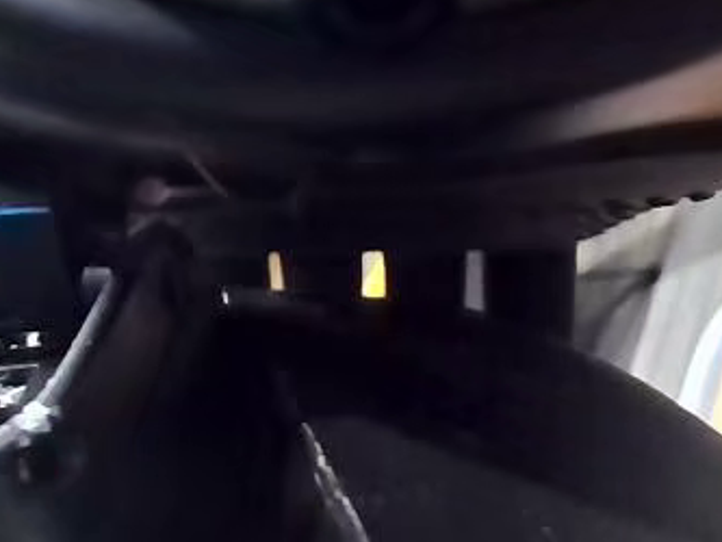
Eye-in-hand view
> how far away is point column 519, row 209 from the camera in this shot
Its depth is about 3 inches.
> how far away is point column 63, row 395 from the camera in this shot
Its depth is about 2 inches.
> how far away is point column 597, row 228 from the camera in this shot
Its depth is about 3 inches.
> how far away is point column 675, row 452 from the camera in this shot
Its depth is about 3 inches.
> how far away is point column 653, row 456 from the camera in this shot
Its depth is about 3 inches.
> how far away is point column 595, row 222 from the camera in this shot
Its depth is about 3 inches.
